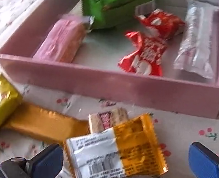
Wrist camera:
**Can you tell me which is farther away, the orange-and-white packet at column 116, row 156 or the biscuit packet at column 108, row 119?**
the biscuit packet

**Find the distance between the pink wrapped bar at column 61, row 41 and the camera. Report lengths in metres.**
~0.278 metres

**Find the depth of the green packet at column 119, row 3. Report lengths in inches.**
~11.5 inches

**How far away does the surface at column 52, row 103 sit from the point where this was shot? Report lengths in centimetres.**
~25.9 centimetres

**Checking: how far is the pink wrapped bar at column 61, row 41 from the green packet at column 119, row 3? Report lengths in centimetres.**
~8.8 centimetres

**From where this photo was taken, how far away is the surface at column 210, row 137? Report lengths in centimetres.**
~20.2 centimetres

